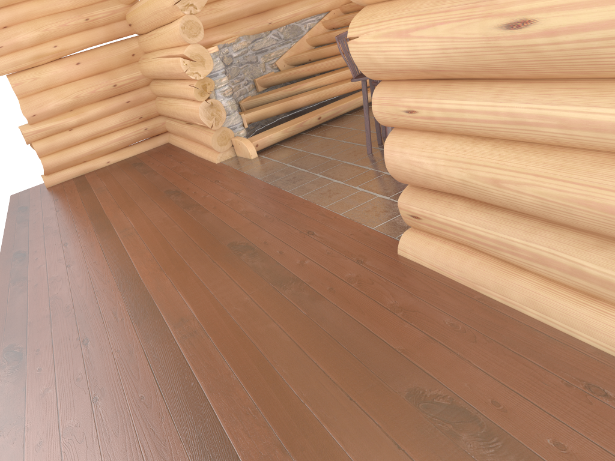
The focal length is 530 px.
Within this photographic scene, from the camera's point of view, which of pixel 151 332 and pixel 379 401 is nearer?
pixel 379 401

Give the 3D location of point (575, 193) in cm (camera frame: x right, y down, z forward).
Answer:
(113, -16, 225)

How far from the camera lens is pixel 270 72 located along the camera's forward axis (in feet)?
29.7

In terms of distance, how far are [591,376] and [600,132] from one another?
1.04 metres

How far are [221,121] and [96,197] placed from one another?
220 cm

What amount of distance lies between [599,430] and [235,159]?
20.3 ft

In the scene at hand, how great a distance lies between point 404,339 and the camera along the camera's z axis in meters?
2.89

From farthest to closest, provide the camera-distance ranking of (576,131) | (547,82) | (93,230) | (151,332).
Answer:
(93,230) > (151,332) > (547,82) > (576,131)

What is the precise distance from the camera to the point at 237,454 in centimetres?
247

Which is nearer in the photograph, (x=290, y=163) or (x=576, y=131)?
(x=576, y=131)

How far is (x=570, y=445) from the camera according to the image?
203 centimetres

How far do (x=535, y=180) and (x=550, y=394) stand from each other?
94cm

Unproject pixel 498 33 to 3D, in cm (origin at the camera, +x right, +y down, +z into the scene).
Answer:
(81, -83, 225)

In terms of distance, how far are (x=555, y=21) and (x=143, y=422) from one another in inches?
107

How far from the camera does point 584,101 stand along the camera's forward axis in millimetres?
2102

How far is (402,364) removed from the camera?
2712mm

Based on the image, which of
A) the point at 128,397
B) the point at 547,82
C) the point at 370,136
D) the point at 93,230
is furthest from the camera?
the point at 93,230

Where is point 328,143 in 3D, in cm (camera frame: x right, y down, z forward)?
(27, -114, 696)

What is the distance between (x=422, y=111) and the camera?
2.99 metres

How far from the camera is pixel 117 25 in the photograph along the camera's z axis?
9421 millimetres

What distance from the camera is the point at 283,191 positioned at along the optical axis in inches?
225

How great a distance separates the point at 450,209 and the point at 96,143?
8173 millimetres
